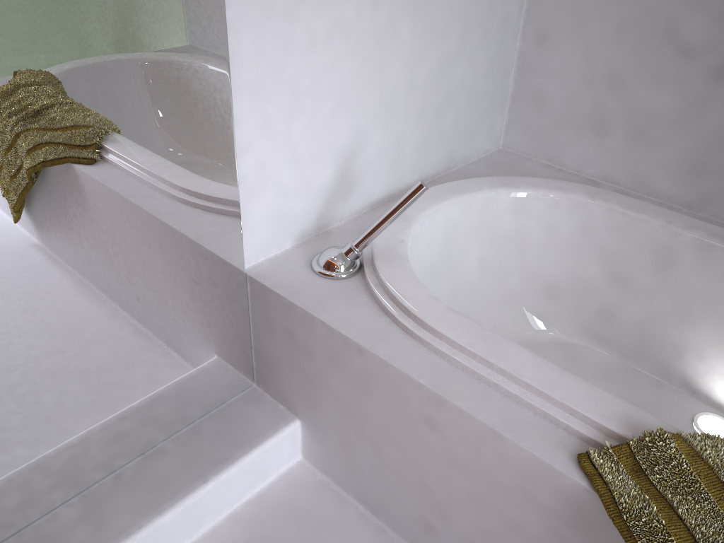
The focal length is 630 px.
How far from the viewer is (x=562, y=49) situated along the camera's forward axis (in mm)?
1766

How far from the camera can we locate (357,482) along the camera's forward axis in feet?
4.51

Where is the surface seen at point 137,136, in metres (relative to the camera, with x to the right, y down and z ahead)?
(-0.37, -0.22, 1.03)

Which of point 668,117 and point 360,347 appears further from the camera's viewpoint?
point 668,117

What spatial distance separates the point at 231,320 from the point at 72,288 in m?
0.39

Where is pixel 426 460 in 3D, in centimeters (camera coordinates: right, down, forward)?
(12, 35, 117)

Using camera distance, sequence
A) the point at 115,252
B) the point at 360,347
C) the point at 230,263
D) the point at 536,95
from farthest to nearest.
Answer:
the point at 536,95
the point at 230,263
the point at 360,347
the point at 115,252

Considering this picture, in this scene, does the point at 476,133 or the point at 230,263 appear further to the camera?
the point at 476,133

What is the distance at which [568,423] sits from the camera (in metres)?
1.00

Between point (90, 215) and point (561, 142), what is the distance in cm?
138

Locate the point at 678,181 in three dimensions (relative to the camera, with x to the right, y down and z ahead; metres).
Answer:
(0.85, -0.24, 1.69)

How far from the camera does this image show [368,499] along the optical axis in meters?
1.37

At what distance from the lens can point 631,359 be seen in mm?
1723

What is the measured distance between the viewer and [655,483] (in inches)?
35.5

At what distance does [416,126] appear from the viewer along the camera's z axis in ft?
5.37

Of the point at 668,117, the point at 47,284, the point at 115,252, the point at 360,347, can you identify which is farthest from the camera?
the point at 668,117

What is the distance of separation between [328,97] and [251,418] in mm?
742

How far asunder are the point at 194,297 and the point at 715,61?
1344 mm

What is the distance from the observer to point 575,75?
177cm

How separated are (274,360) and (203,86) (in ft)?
2.04

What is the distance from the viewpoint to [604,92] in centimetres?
173

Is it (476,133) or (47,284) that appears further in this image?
(476,133)

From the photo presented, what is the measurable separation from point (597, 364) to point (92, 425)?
1.28m
